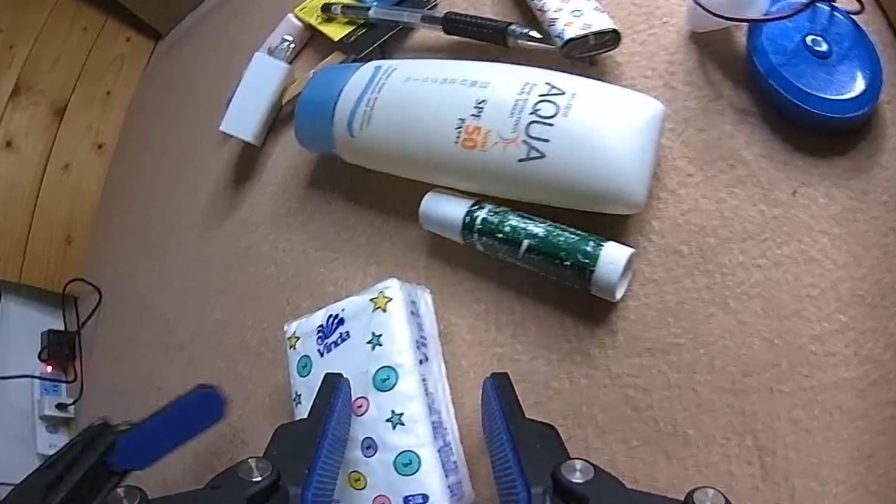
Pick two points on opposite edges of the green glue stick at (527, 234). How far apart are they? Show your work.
Actual span ~ 1.5 cm
Edges: (517, 264), (534, 215)
Apparent span = sqrt((534 - 517)**2 + (264 - 215)**2) = 52 px
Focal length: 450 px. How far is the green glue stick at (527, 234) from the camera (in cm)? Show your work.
Depth = focal length * actual span / apparent span = 450 * 1.5 / 52 = 13.0 cm
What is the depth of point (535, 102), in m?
0.119
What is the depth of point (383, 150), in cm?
15.1
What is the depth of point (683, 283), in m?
0.109
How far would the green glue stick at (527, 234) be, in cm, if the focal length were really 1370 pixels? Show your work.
Depth = focal length * actual span / apparent span = 1370 * 1.5 / 52 = 39.5 cm
